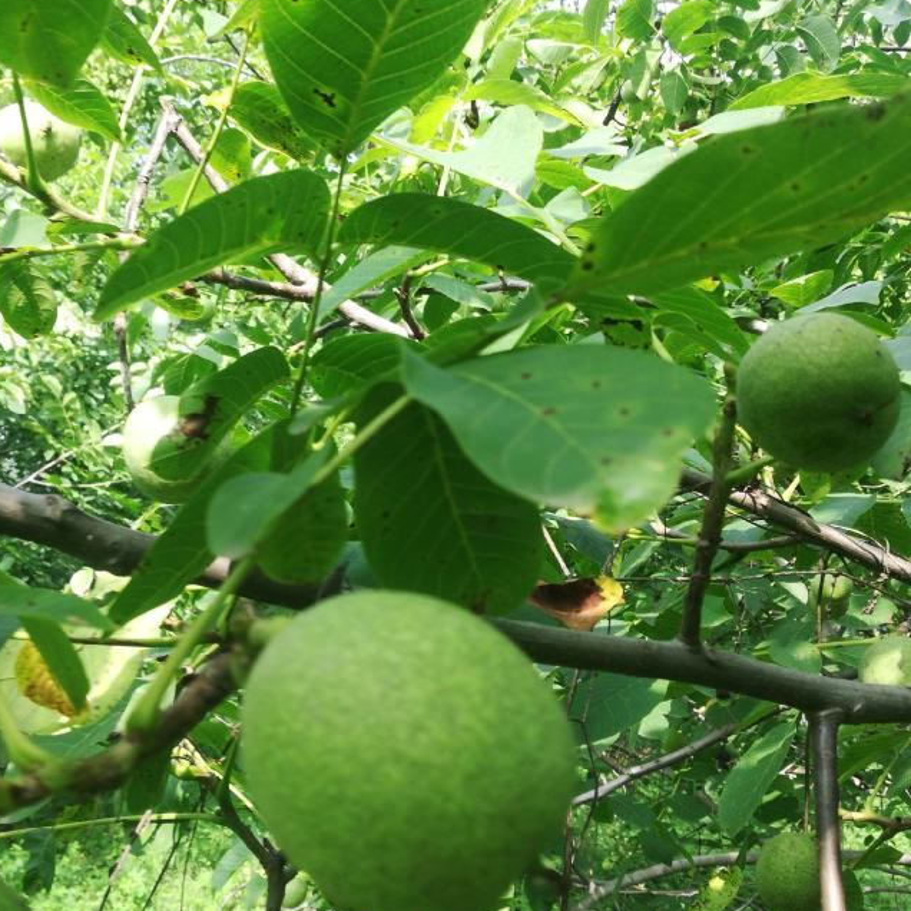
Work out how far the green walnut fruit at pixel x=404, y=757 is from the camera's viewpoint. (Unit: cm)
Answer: 21.3 centimetres, roughly.
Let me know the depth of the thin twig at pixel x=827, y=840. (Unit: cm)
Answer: Roughly 35.4 centimetres.
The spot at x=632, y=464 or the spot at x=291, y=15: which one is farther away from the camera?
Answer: The spot at x=291, y=15, I'd say.
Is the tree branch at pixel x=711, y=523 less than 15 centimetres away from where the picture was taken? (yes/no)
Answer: No
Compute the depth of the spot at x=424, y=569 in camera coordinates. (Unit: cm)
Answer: Depth: 28.8 centimetres.
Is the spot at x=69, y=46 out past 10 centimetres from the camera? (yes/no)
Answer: Yes
